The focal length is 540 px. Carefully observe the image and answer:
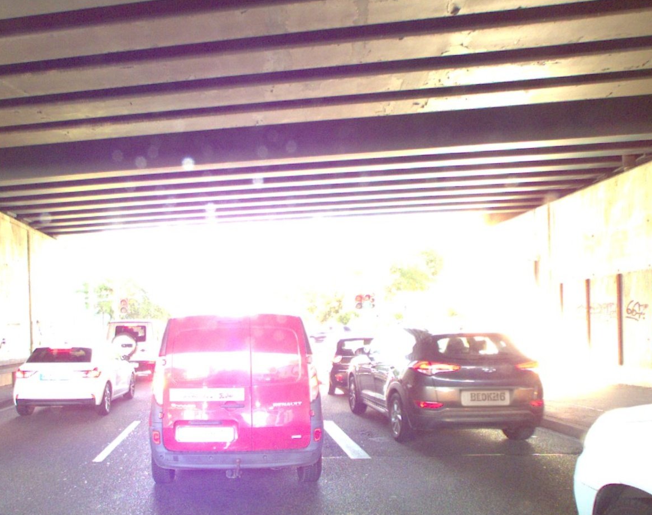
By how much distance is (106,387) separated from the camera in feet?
31.0

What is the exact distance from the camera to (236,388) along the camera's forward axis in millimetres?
5021

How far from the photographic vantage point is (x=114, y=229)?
19.1 meters

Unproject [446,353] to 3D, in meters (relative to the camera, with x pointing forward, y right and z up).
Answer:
(7.30, 1.48, -1.26)

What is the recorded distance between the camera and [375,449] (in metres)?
7.01

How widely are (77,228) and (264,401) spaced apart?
1547cm

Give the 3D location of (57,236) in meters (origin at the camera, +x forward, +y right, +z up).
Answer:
(18.92, -10.03, 0.82)

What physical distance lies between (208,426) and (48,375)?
222 inches

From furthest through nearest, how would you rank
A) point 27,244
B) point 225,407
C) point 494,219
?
point 494,219
point 27,244
point 225,407

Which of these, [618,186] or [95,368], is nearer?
[95,368]

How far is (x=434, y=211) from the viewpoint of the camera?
1944cm

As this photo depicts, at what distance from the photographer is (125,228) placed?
18972mm

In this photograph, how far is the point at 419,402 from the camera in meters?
7.17

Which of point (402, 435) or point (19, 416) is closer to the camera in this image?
point (402, 435)

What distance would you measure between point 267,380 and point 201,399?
66cm

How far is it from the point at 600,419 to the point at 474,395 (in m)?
3.71

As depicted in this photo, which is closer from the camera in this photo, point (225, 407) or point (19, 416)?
point (225, 407)

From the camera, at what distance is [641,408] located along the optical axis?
312 cm

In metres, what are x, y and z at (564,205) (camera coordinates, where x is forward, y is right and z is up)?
(15.52, 5.84, 1.18)

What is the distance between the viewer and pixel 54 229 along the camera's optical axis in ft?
58.4

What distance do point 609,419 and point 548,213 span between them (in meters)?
13.7

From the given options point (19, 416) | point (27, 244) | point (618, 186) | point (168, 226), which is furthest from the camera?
point (168, 226)

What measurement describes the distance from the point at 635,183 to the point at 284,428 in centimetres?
1093
